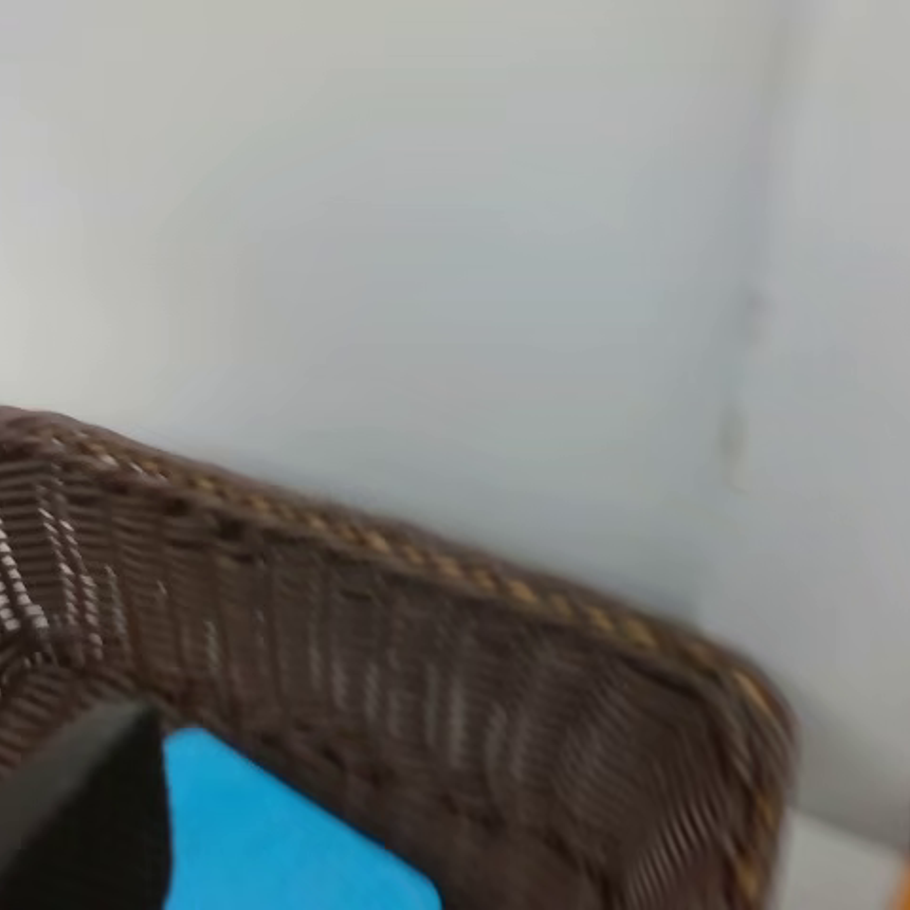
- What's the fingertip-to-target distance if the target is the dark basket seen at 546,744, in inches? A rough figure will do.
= 12
